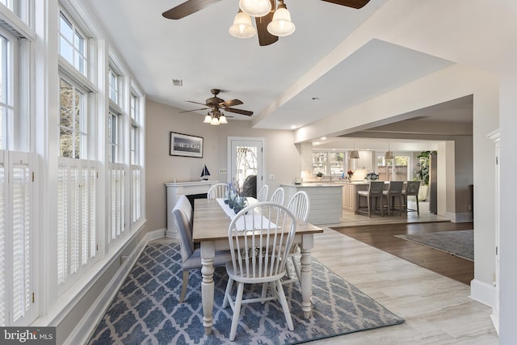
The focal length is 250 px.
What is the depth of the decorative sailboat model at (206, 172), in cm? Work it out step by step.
Edges: (206, 165), (201, 178)
True span ≈ 32.0 cm
Span in the image = √((206 - 201)² + (178 - 165)²) = 14 px
Distance = focal length × true span / span in the image = 250 × 32.0 / 14 = 571.4 cm
